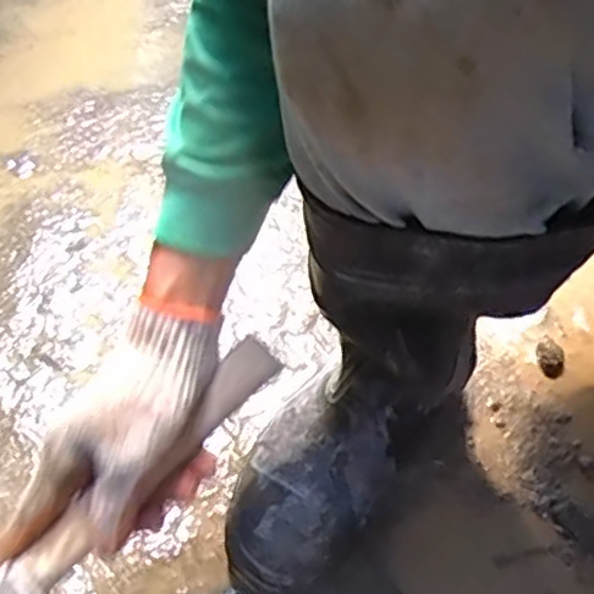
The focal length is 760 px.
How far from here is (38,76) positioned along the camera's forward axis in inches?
36.44

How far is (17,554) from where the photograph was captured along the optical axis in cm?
45.6

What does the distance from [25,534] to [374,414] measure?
0.246 m

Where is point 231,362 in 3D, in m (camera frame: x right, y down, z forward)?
(-0.041, 0.041, 0.473)

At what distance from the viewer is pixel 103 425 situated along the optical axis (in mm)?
426

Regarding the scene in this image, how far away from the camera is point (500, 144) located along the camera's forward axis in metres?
0.255

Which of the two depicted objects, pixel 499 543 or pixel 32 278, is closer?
pixel 499 543

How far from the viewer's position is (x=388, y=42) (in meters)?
0.221

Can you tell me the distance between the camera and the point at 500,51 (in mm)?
212

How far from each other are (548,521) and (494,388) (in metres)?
0.124

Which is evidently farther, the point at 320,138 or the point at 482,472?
the point at 482,472

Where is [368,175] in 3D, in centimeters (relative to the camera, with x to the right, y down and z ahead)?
(2.7, -4.6, 28.5)

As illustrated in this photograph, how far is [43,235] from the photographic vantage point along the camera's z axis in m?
0.762

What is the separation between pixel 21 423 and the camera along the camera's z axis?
62.8 centimetres

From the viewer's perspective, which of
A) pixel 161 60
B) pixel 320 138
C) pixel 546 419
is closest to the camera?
pixel 320 138

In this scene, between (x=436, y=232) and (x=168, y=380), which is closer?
(x=436, y=232)

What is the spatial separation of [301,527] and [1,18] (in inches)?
32.60

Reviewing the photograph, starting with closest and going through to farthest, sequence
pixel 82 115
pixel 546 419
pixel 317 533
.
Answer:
pixel 317 533, pixel 546 419, pixel 82 115

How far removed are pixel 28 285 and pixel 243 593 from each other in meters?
0.355

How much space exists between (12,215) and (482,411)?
1.657 feet

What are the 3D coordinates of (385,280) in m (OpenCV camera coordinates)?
(0.044, -0.008, 0.379)

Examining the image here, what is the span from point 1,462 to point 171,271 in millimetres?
280

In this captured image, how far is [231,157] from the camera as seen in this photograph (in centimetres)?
42.9
